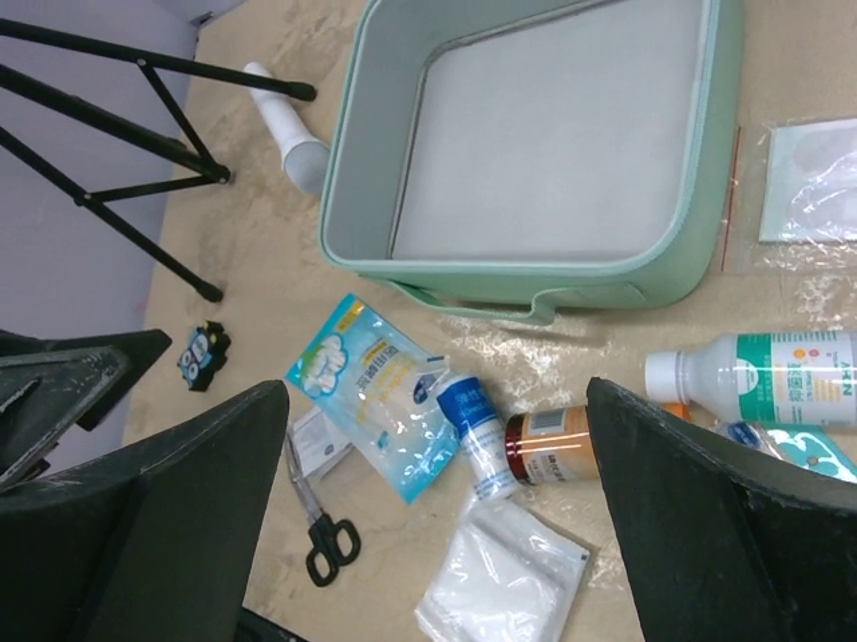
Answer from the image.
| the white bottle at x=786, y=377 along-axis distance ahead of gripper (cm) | 5.1 |
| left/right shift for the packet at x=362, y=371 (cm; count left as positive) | +6.0 |
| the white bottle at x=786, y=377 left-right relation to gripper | right |
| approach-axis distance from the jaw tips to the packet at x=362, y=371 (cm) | 16.0 |
